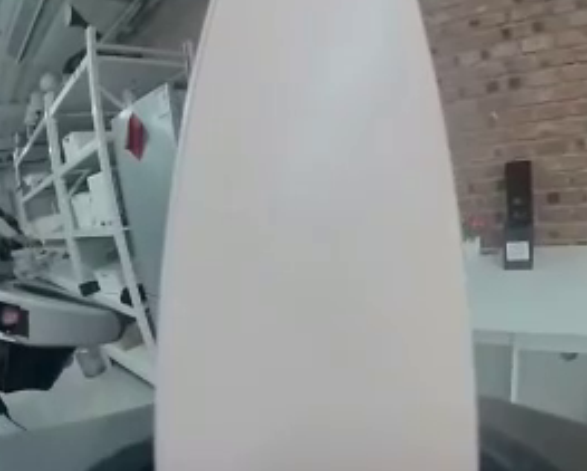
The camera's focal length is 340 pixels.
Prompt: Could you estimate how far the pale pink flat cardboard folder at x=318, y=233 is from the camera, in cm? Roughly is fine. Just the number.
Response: 7

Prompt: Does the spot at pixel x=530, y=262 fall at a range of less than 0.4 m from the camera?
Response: no

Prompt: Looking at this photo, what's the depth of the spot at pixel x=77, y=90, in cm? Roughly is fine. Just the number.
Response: 171

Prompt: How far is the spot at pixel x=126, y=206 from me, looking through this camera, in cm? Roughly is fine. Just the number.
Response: 148

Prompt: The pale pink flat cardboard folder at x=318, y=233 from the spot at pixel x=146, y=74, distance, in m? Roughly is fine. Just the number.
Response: 2.05

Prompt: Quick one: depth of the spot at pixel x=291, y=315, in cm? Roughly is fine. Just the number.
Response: 6

